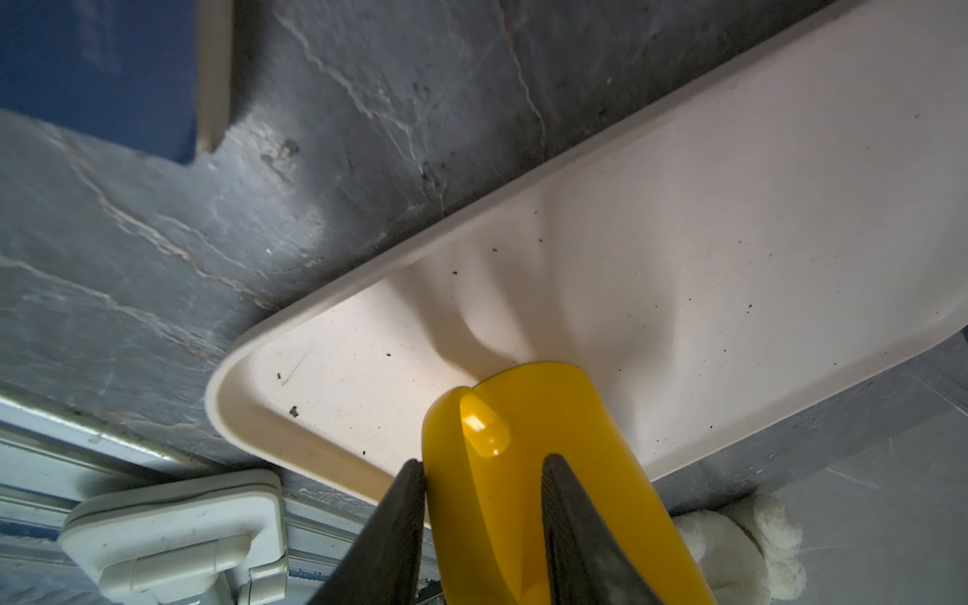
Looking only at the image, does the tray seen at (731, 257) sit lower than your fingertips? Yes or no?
No.
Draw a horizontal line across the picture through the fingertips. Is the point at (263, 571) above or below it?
The point at (263, 571) appears below the fingertips in the picture.
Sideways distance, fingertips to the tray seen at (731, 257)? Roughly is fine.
About 4 inches right, I think.
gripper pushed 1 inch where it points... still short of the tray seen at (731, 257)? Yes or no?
yes
